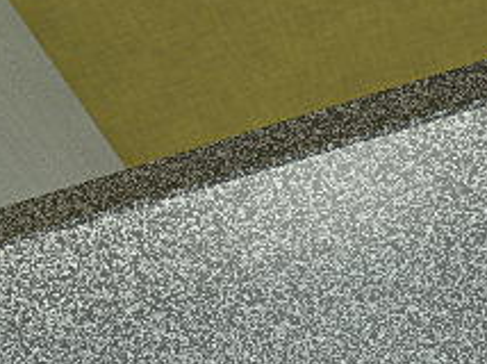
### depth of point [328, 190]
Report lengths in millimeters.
About 289 mm

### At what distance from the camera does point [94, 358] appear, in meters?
About 0.37 m

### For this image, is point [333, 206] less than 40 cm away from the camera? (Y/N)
Y

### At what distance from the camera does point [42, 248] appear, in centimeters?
About 33 cm

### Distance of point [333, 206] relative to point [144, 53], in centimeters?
About 95 cm

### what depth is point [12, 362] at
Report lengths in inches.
About 15 in

